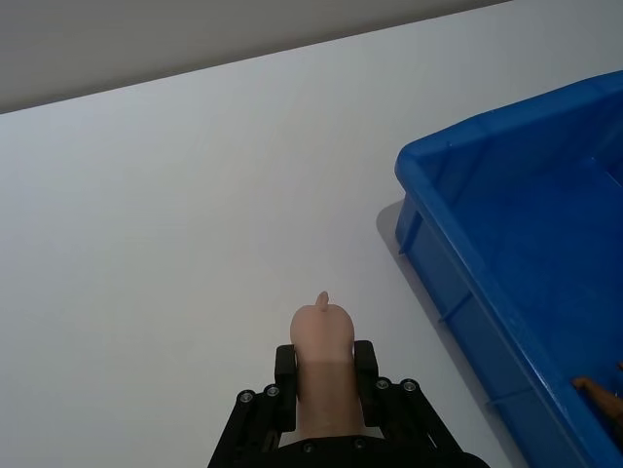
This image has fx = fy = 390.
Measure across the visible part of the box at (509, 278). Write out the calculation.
Real span ≈ 15.7 cm
Edge pixels: (509, 105), (509, 429)
Span in the image = 429 − 105 = 324 px
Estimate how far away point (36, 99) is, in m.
0.282
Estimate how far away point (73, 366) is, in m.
0.192
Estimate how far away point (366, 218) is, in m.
0.241
